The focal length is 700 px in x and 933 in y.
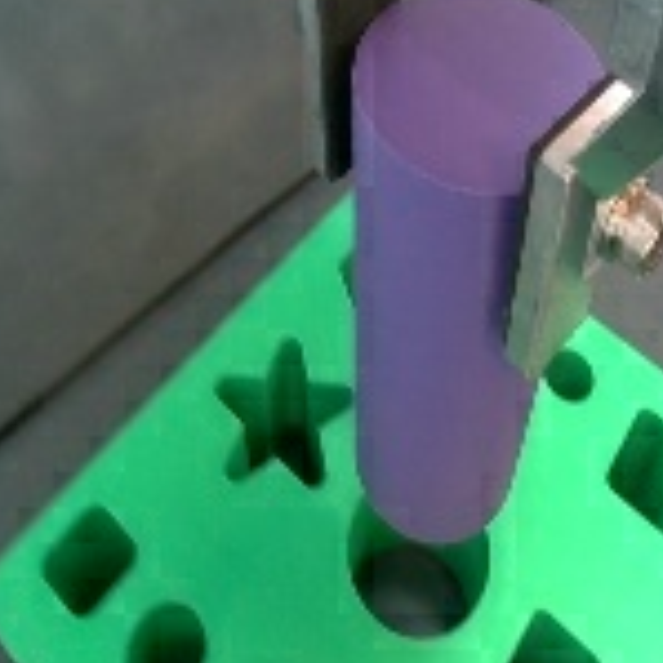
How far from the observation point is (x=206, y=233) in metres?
0.384

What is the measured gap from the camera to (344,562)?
250 mm

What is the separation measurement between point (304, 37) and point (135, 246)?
237 mm

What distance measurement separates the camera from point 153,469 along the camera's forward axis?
0.270 meters

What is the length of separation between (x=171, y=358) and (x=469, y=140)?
25.5 cm

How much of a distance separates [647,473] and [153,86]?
0.913 ft

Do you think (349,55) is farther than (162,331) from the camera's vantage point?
No

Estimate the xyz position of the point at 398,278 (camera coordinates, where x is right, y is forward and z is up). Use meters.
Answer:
(0.014, 0.142, 0.008)

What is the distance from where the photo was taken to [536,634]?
25.0 centimetres

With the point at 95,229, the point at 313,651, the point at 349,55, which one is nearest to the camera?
the point at 349,55

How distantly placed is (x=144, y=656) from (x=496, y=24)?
0.648ft

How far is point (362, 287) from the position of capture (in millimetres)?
158

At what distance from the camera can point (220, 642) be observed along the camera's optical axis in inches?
9.30

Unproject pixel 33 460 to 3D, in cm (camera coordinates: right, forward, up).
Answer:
(-13.6, 33.0, -4.5)

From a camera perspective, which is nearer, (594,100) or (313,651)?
(594,100)

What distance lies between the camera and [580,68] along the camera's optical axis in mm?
139

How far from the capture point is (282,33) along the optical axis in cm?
40.7

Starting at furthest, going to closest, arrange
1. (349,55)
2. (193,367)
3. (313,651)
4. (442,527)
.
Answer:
1. (193,367)
2. (313,651)
3. (442,527)
4. (349,55)

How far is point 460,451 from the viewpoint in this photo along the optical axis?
169 millimetres

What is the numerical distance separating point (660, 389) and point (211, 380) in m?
0.190

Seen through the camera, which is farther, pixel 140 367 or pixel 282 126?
pixel 282 126

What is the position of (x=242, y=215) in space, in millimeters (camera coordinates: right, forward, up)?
(-48, 394, 48)

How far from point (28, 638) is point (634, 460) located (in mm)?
245
